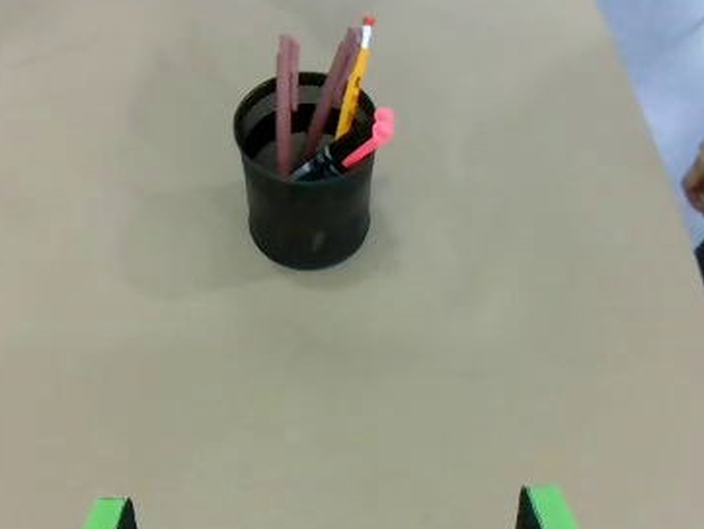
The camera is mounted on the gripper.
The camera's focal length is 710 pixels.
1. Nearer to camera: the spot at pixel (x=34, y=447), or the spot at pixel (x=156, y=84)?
spot at pixel (x=34, y=447)
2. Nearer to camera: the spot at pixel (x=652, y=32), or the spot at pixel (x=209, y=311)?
spot at pixel (x=209, y=311)
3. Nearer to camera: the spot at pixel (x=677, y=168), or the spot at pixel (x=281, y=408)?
spot at pixel (x=281, y=408)
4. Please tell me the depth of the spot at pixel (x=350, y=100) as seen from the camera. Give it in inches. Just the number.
15.9
